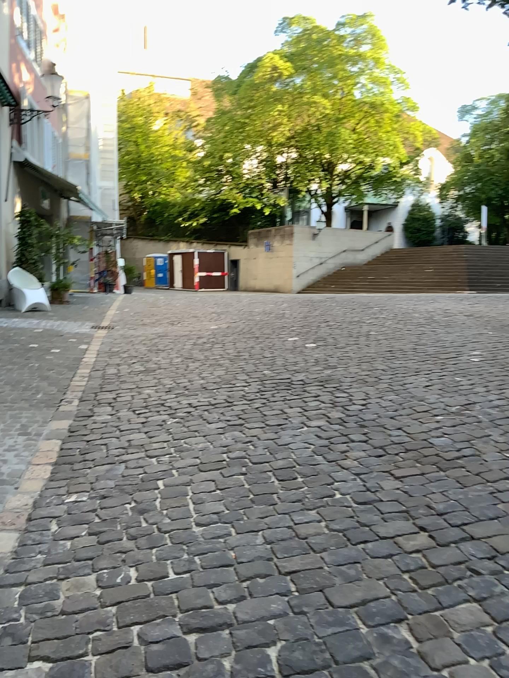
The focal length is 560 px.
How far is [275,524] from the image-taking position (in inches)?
107

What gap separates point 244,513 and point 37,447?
174 cm

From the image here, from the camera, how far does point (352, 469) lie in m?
3.40

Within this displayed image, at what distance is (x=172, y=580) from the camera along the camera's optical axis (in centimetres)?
227

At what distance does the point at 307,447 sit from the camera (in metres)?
3.76

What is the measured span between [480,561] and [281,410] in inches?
91.9

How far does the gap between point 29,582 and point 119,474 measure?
1098 mm

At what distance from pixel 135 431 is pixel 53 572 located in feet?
5.92

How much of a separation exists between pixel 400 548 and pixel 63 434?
8.54ft

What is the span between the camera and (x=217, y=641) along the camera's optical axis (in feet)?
6.30

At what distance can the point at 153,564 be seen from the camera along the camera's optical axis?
239 centimetres

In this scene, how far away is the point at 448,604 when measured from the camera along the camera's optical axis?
6.92ft

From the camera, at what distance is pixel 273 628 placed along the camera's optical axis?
198 centimetres

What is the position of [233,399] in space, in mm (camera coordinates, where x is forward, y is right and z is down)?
(4887, -175, 594)

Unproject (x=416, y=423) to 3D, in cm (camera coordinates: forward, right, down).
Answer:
(419, 121, 69)

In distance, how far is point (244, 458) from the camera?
141 inches

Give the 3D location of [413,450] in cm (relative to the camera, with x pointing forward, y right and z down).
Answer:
(367, 104, 77)
